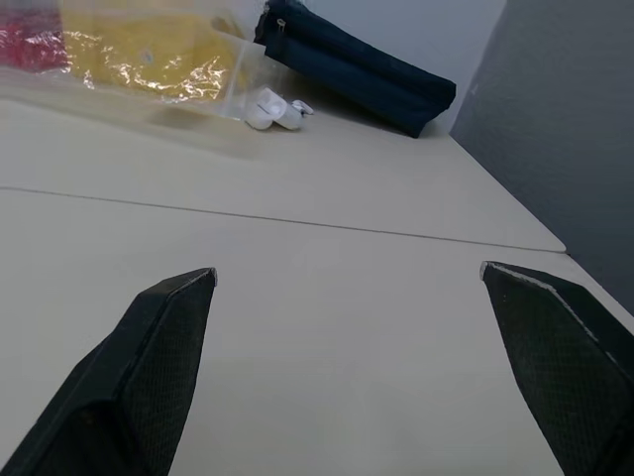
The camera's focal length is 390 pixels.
Let me know the depth of the point at <427, 126>.
1) 29 cm
2) 92 cm
3) 16 cm
4) 51 cm
Answer: 4
Camera-to-point at <237, 152> range?
1) 31 cm
2) 51 cm
3) 18 cm
Answer: 1
For the log: distance between the point at <427, 126> and the point at <198, 92>?
1) 16 cm
2) 31 cm
3) 4 cm
4) 8 cm
Answer: 2
What's the distance to the point at <586, 404> from the camera position?
1) 6 cm
2) 3 cm
Answer: 1
The point at <198, 92> vs the point at <162, 323>: how much deeper into the scene is the first?
1) 39 cm
2) 26 cm
Answer: 2
